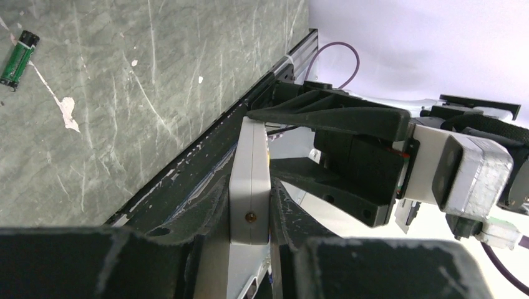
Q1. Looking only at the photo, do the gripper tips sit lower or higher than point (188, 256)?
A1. In the photo, the gripper tips appear higher than point (188, 256).

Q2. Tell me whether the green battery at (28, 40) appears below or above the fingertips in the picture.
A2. The green battery at (28, 40) appears above the fingertips in the picture.

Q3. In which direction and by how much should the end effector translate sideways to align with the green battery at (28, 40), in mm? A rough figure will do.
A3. Best guess: 167 mm to the left.

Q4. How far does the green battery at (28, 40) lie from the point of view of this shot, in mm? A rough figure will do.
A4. Close to 195 mm.

